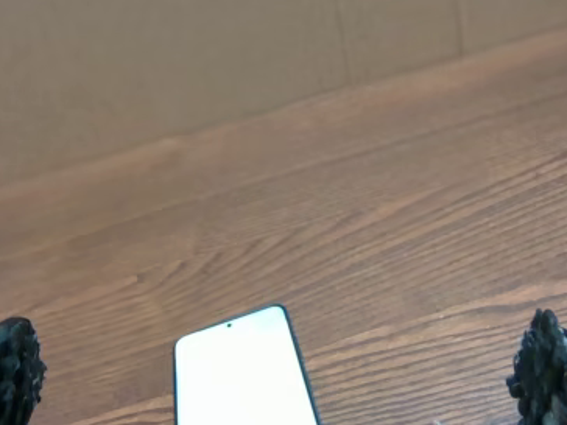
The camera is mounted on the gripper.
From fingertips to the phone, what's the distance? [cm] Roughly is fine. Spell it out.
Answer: Twenty-one centimetres
